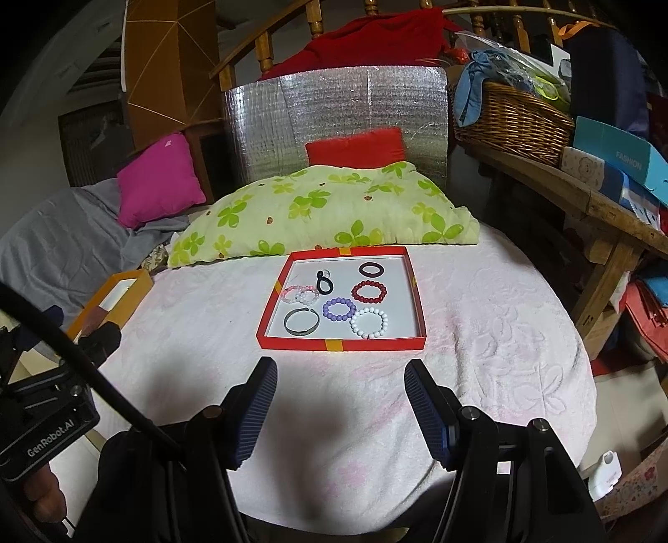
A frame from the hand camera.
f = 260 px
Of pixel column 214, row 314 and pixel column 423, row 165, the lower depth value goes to pixel column 214, row 314.
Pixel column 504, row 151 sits 54.7 centimeters from the camera.
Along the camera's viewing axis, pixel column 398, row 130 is 90.5 centimeters out.
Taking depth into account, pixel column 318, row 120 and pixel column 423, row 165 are 50.1 centimeters apart.
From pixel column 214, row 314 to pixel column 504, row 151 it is 87.6 centimeters.
